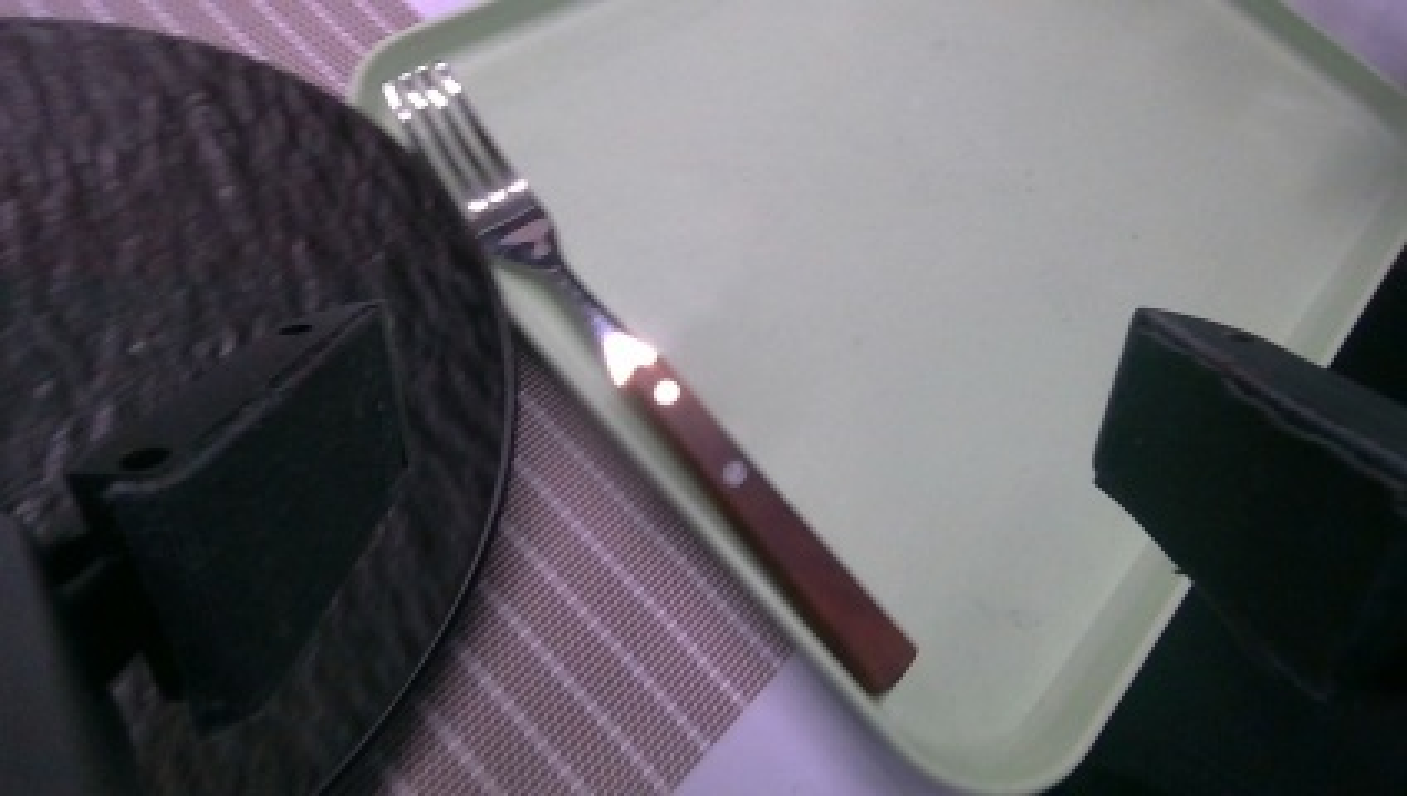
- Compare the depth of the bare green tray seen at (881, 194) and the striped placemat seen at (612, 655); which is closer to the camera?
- The striped placemat is in front.
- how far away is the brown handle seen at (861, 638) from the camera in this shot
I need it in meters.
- About 0.169 m from the camera.
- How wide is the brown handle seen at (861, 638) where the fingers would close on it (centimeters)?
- Maybe 1.4 cm.
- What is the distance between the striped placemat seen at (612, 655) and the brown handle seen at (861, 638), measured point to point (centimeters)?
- Around 5.8 cm.
